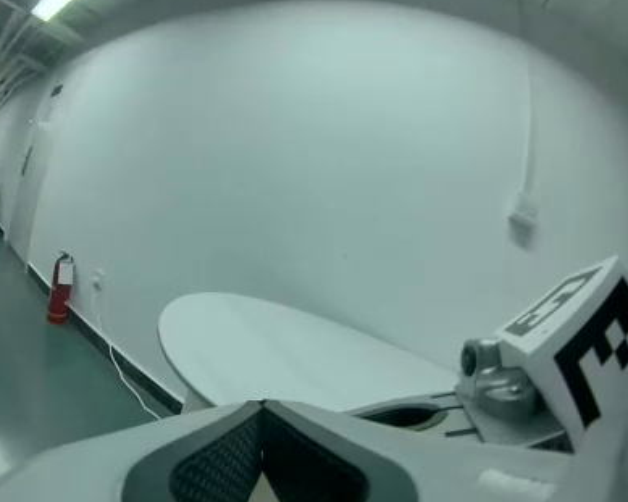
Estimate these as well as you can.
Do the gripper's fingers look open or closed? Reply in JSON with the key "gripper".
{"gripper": "closed"}
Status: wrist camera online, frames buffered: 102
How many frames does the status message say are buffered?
102 frames
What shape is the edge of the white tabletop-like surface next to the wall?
Its edge is rounded and curved.
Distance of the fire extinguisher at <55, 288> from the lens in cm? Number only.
100.4
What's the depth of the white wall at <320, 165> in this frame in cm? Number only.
89.7
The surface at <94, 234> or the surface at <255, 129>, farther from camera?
surface at <94, 234>
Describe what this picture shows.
A wide-angle view from a gripper shows a rounded white surface beside a pale wall, with a red object standing on the floor at the left and a black-and-white marker block at the right.
